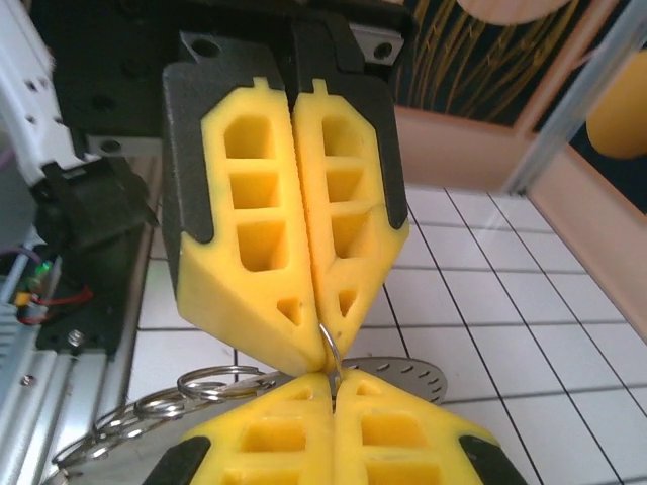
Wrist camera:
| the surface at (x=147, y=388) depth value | 0.37 metres |
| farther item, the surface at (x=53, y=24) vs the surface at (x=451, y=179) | the surface at (x=451, y=179) |
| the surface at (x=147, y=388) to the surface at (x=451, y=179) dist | 0.69 metres |
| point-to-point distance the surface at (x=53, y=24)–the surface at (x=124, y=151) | 0.05 metres |
